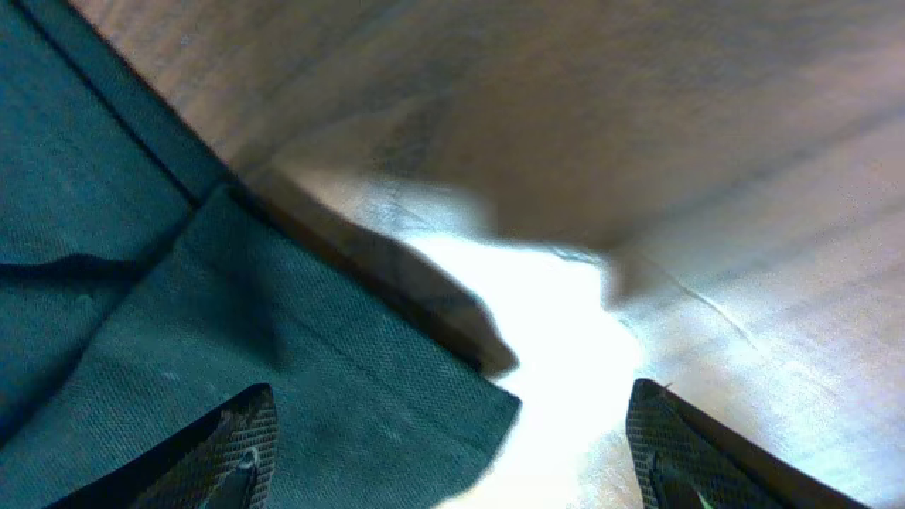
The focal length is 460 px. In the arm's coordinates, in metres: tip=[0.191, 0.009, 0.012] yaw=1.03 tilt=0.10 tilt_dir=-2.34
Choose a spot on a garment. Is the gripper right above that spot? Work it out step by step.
Garment: pixel (171, 306)
Spot straight below the gripper: (454, 374)
Gap right in the picture: about -0.068 m
Gap up in the picture: about 0.015 m
Picture right, in the arm's axes = (cos(yaw), sin(yaw)) = (cos(1.03), sin(1.03)) = (0.515, 0.857)
Picture up, in the arm's axes = (-sin(yaw), cos(yaw)) = (-0.857, 0.515)
Move = gap right * picture right + gap up * picture up = -0.068 * (0.515, 0.857) + 0.015 * (-0.857, 0.515) = (-0.048, -0.051) m
New position = tip + move = (0.191, 0.009) + (-0.048, -0.051) = (0.143, -0.042) m
Length of the move = sqrt((-0.048)^2 + (-0.051)^2) = 0.070 m
Lined up (within 0.02 m)? 0.070 >= 0.02, so no
